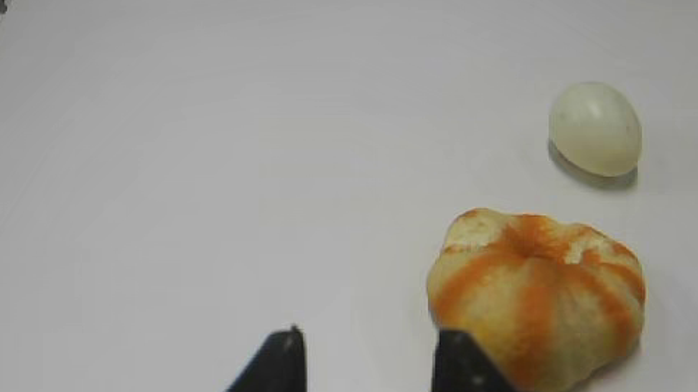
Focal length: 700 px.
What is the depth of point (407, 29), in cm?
49.0
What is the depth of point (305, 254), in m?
0.380
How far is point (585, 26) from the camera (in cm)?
48.2
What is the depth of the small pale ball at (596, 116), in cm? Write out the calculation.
Actual span ≈ 5.1 cm
Edges: (596, 82), (596, 178)
Span in the image = 178 − 82 = 96 px
Depth = focal length × actual span / span in the image = 700 × 5.1 / 96 = 37.2 cm
